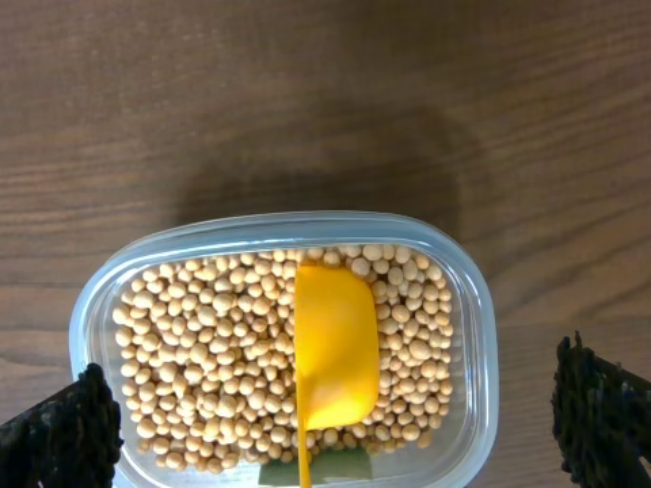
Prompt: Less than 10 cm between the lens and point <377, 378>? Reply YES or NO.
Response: NO.

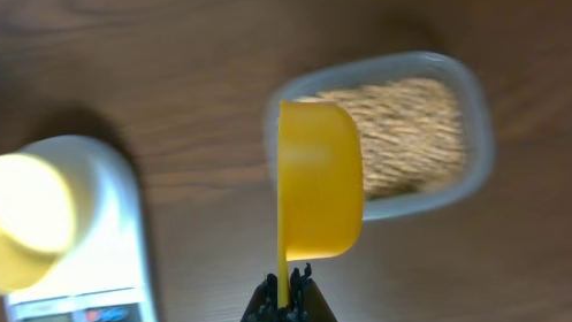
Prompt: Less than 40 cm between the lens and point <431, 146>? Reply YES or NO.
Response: YES.

